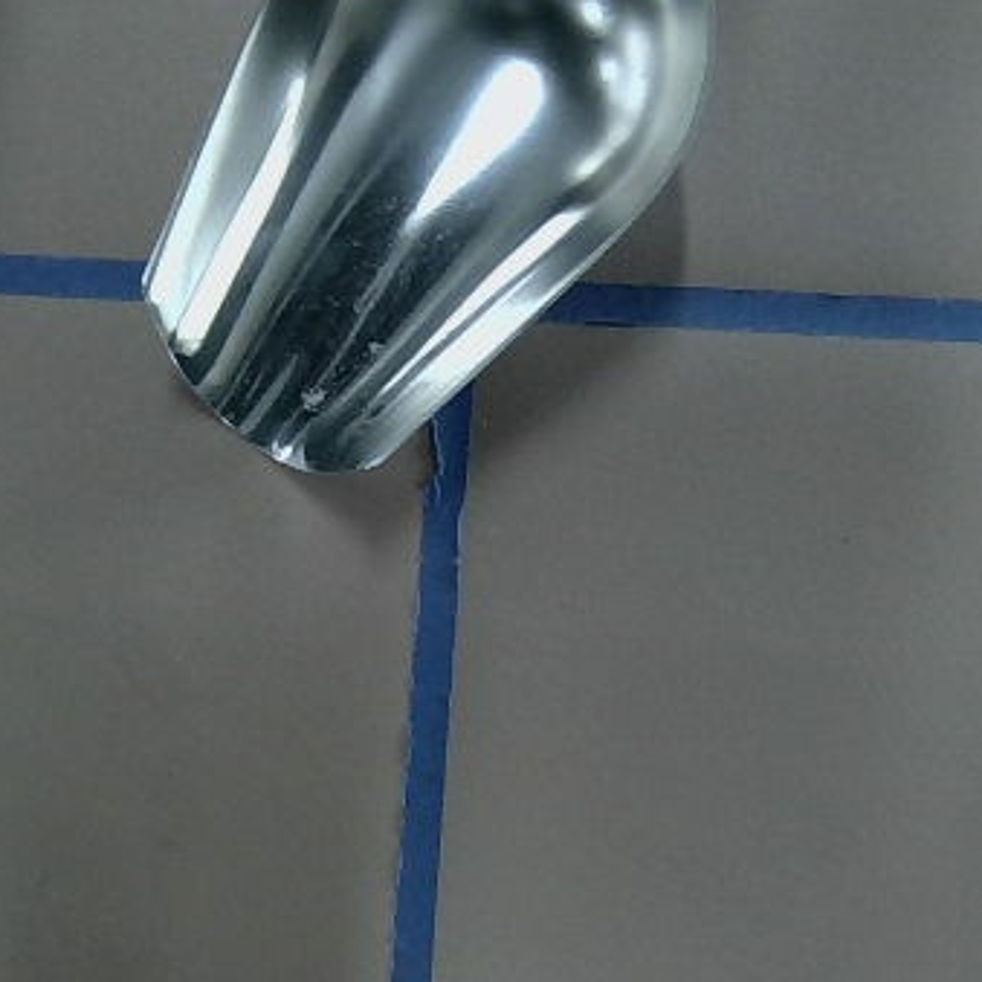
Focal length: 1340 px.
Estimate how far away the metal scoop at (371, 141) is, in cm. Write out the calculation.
Physical size ≈ 9.3 cm
Edge pixels: (230, 79), (611, 248)
Size in the image = √((611 − 230)² + (248 − 79)²) = 417 px
Distance = focal length × physical size ÷ size in the image = 1340 × 9.3 ÷ 417 = 29.9 cm
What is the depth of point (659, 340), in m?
0.32
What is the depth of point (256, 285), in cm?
31.4
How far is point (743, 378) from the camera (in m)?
0.32
